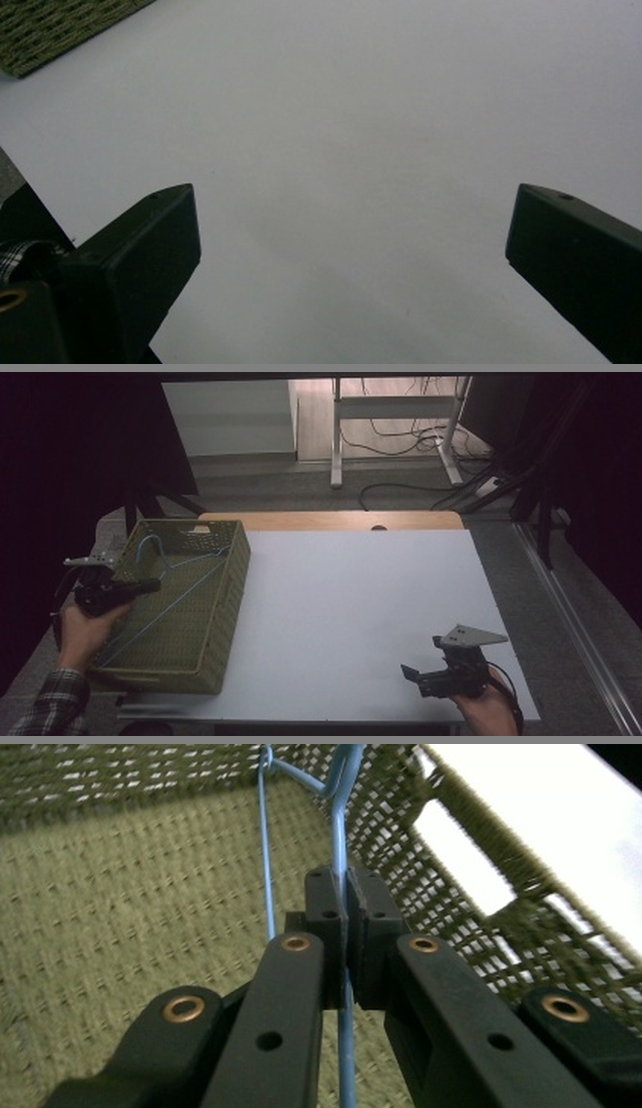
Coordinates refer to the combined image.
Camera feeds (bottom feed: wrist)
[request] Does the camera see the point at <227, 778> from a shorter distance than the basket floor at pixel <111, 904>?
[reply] No
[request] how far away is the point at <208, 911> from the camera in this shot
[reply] I'd estimate 22.2 cm.
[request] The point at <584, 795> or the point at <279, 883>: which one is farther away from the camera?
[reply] The point at <584, 795> is further away.
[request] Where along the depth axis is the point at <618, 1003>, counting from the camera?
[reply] About 16.4 cm.
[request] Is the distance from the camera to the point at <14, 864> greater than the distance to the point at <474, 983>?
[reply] Yes
